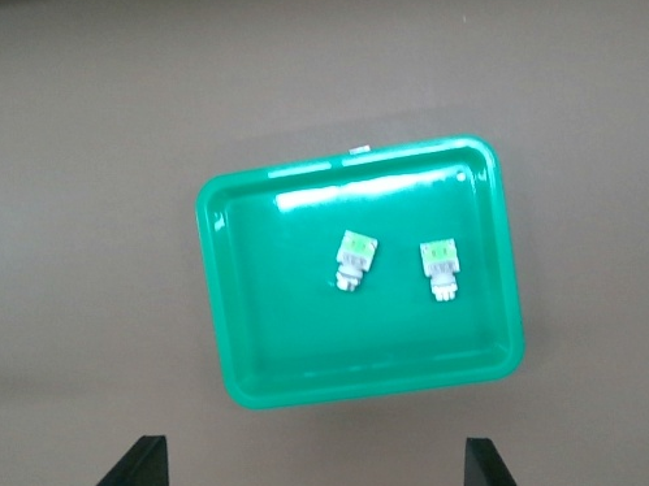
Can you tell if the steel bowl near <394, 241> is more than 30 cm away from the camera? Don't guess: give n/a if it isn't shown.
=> n/a
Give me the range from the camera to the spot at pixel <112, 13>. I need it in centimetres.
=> around 60.0 cm
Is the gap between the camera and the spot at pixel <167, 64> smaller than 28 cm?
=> no
